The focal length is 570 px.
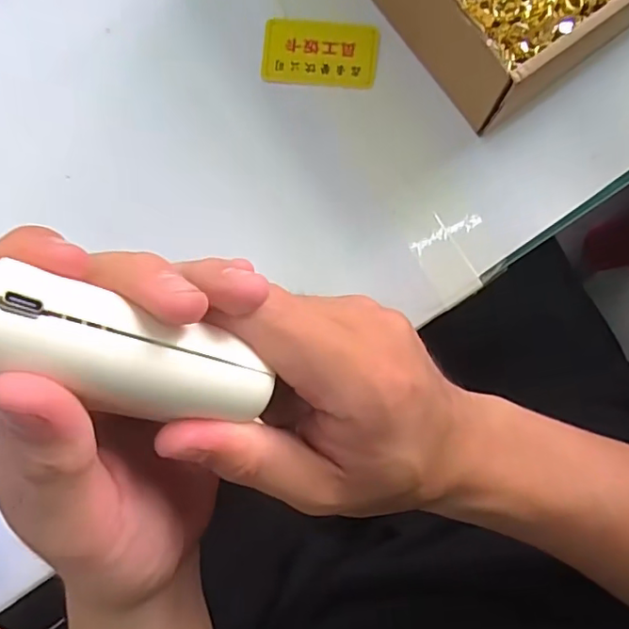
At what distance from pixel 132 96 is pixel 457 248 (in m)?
0.210

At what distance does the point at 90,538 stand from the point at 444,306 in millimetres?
219

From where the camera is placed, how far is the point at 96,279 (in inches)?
6.02

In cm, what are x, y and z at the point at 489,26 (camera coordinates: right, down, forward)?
(9.5, -15.7, 31.0)

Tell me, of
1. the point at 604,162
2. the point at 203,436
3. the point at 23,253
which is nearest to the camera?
the point at 23,253

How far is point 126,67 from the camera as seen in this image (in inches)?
13.26

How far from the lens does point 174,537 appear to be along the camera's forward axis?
196 millimetres

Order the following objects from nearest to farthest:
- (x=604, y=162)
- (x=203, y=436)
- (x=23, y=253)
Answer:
(x=23, y=253), (x=203, y=436), (x=604, y=162)

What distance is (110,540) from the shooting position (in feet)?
0.558

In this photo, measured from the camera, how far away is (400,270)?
0.323 m

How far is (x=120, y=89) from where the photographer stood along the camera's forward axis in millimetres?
337

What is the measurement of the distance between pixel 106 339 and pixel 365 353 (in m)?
0.076

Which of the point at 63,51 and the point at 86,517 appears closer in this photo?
the point at 86,517

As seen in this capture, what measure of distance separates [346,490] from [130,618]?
0.098 meters

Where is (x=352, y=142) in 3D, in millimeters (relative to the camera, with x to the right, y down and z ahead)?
(22, -100, 328)

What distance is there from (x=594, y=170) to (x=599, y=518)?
0.188 meters

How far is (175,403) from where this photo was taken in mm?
166

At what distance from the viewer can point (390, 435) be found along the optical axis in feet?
0.593

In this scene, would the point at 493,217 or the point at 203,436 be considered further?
the point at 493,217

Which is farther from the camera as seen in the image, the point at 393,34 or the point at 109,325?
the point at 393,34

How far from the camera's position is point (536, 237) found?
313 mm

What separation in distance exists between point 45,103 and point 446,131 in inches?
9.41

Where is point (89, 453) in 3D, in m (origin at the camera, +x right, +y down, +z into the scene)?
(-0.061, 0.037, 0.153)
